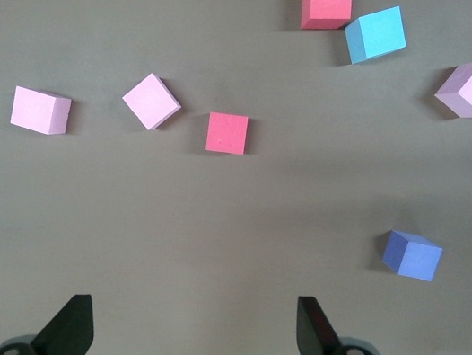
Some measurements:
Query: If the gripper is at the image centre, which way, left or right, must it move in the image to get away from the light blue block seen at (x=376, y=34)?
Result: left
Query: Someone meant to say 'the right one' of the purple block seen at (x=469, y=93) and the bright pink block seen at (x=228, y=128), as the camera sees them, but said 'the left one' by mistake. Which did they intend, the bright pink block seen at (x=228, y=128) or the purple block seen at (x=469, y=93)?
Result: the purple block
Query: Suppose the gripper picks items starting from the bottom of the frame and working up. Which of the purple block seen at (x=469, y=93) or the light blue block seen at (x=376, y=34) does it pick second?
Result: the light blue block
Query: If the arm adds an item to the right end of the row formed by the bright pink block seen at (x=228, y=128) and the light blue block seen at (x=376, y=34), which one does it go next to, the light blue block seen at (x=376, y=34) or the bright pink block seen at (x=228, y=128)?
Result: the light blue block
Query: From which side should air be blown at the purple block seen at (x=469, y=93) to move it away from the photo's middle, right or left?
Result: left
